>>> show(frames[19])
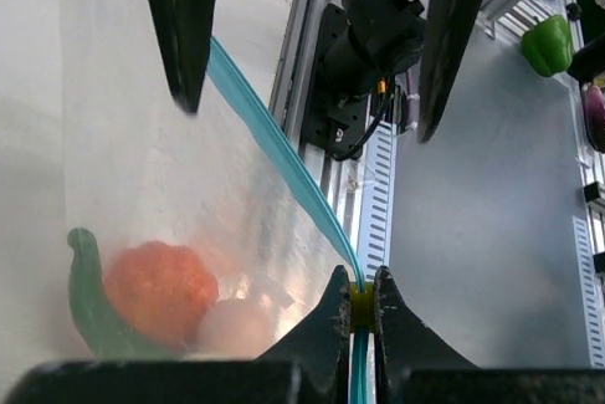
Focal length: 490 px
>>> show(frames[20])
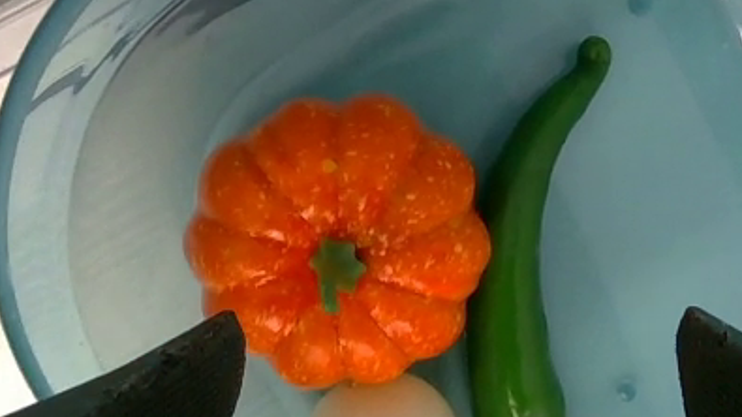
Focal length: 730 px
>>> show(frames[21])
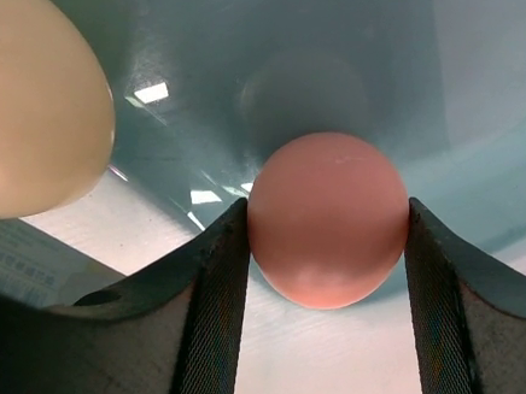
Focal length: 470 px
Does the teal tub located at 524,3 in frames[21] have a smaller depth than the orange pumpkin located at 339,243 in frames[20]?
yep
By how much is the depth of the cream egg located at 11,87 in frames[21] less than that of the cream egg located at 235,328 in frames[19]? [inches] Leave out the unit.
11.6
